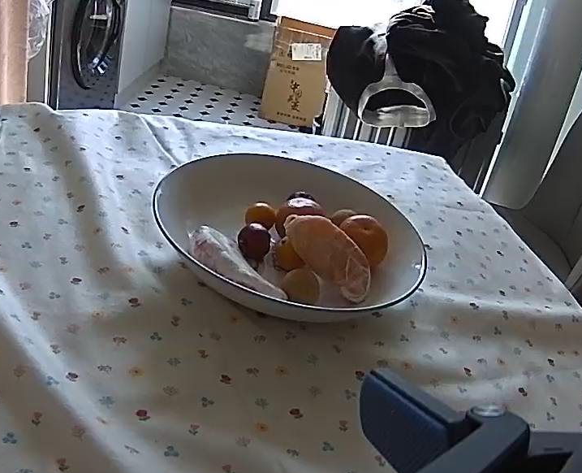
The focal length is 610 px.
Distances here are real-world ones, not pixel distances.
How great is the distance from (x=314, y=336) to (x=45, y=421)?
18.5 centimetres

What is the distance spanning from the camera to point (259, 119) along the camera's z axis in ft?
8.879

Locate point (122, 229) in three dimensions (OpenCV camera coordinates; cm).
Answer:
(-12.7, -0.5, 44.3)

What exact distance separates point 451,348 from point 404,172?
293 millimetres

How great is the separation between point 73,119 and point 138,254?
0.719ft

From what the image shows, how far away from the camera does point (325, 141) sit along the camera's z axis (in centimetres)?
70.2

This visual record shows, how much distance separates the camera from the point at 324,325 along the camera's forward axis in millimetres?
414

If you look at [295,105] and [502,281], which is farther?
[295,105]

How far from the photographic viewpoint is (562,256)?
1275 millimetres

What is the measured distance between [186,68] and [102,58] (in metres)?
0.984

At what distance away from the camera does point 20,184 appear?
0.464 metres

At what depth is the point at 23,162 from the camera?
1.628 ft

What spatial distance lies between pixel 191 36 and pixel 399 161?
245.5 centimetres

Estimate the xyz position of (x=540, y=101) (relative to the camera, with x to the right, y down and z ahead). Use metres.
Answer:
(0.634, -0.325, 1.393)

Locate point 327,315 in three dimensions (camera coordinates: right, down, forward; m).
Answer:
(0.024, 0.049, 0.377)

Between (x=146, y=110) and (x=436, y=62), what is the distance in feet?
5.061

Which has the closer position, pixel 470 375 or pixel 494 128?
pixel 470 375

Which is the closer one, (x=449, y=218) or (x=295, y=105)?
(x=449, y=218)

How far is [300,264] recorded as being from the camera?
44.3 centimetres

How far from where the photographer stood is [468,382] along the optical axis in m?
0.400

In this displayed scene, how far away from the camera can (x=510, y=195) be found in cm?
150.8

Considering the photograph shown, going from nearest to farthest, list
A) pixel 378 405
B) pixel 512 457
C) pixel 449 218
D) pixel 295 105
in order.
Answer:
pixel 512 457, pixel 378 405, pixel 449 218, pixel 295 105

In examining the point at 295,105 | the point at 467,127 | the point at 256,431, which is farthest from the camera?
the point at 295,105
